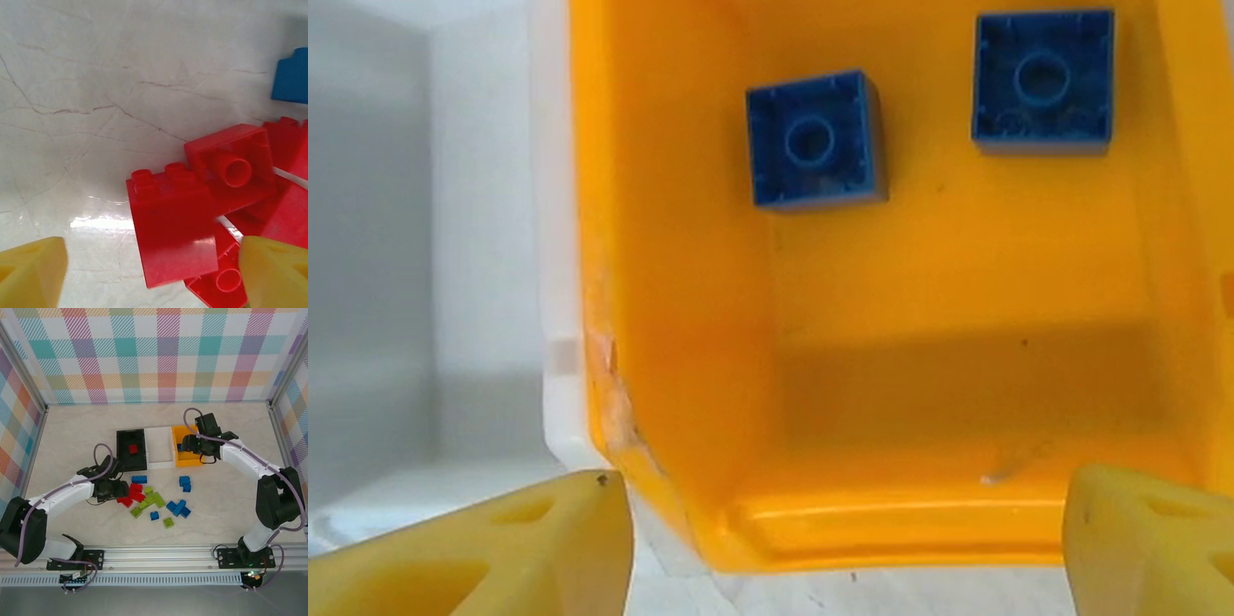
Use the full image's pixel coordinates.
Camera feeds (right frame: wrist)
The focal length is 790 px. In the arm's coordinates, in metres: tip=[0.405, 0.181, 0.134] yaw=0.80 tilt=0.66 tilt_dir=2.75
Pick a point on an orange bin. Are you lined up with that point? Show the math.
Orange bin: pixel (901, 312)
Going straight down, the gripper lands at: (970, 412)
Error right in the picture ~ -0.017 m
Error up in the picture ~ 0.026 m
Picture right, in the arm's axes = (cos(yaw), sin(yaw)) = (cos(0.80), sin(0.80)) = (0.697, 0.717)
Picture up, in the arm's axes = (-sin(yaw), cos(yaw)) = (-0.717, 0.697)
Move = error right * picture right + error up * picture up = -0.017 * (0.697, 0.717) + 0.026 * (-0.717, 0.697) = (-0.030, 0.006) m
Target = tip + move = (0.405, 0.181) + (-0.030, 0.006) = (0.375, 0.187) m
Length of the move = sqrt((-0.030)**2 + 0.006**2) = 0.031 m
Lined up (within 0.02 m)? 0.031 >= 0.02, so no
